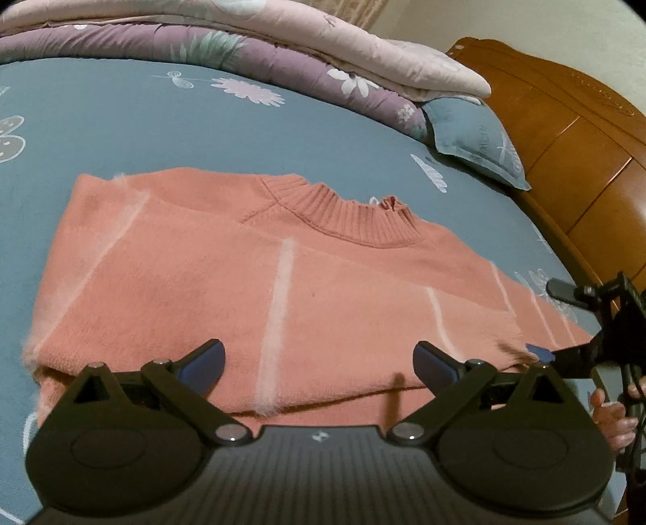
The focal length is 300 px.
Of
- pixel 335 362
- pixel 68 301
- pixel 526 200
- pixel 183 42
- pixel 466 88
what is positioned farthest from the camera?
pixel 526 200

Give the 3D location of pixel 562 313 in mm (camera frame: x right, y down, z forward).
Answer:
(451, 75, 420)

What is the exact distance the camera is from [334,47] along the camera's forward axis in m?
0.557

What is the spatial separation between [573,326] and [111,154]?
71.1 cm

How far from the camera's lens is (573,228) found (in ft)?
2.132

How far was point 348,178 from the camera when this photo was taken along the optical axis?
0.360 m

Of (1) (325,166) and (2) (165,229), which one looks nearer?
(2) (165,229)

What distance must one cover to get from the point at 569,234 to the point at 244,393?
962 mm

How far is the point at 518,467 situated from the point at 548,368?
0.050m

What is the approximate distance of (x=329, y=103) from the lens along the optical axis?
2.067 ft

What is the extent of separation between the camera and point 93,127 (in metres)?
0.224

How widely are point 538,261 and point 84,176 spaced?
77.1cm

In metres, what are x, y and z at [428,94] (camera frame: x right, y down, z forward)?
(0.311, -0.510, 0.710)

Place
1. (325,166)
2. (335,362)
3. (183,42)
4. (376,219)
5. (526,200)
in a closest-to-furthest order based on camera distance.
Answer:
(335,362) < (376,219) < (325,166) < (183,42) < (526,200)

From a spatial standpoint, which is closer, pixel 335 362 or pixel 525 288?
pixel 335 362

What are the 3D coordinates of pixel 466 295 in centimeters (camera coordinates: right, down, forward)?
(14.4, 2.2, 26.9)

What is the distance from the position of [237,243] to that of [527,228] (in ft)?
2.696

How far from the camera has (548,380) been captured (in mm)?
67

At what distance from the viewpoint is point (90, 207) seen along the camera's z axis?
0.145 meters

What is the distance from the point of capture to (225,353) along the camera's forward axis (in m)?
0.132

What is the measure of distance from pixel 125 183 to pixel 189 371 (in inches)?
6.26

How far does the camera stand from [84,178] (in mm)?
153

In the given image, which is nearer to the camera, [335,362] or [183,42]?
[335,362]
